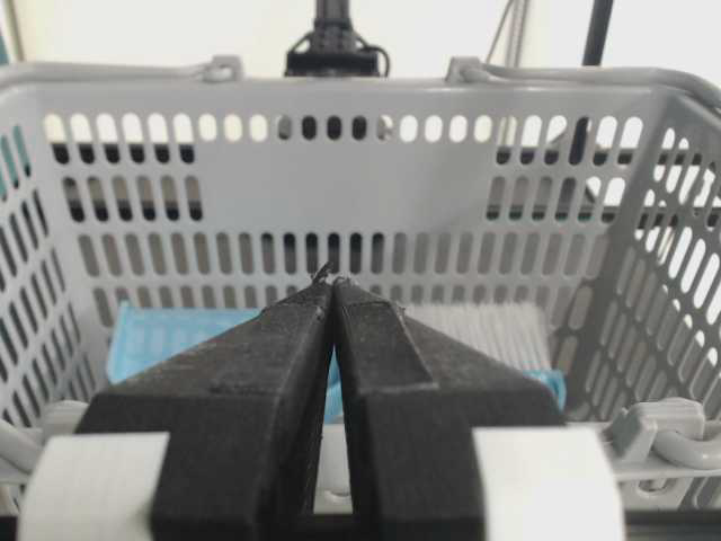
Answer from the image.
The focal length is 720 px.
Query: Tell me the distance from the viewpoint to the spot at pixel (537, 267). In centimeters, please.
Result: 54.4cm
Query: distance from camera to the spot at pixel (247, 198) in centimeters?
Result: 51.0cm
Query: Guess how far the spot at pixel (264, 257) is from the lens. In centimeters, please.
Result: 55.3cm
